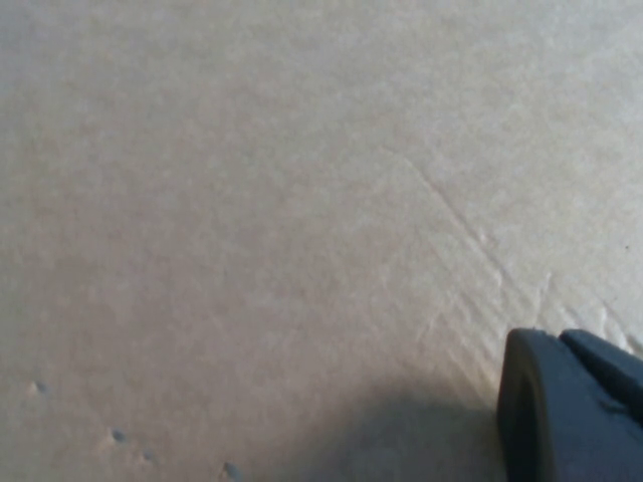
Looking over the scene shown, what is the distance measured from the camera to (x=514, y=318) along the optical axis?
5.01 inches

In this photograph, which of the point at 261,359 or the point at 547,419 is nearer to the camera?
the point at 547,419

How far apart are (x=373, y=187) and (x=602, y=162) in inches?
2.35

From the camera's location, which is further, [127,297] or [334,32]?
[334,32]

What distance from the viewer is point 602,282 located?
0.135 metres

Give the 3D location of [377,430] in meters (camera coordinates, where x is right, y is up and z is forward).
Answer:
(0.011, -0.033, 0.112)

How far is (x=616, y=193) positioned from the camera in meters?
0.147

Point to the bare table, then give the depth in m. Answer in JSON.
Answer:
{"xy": [251, 200], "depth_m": 0.133}

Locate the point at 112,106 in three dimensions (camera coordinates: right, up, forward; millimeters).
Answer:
(-47, 33, 142)

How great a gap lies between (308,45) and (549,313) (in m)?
0.088

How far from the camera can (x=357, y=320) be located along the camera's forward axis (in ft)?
0.401

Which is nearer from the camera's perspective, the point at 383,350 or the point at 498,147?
the point at 383,350

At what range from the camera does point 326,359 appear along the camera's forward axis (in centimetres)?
11.7

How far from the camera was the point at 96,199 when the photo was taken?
129 millimetres

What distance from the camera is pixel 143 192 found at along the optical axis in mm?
131

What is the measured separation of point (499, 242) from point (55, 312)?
93 mm

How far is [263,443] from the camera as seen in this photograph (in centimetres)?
10.8

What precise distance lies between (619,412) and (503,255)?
5.3cm
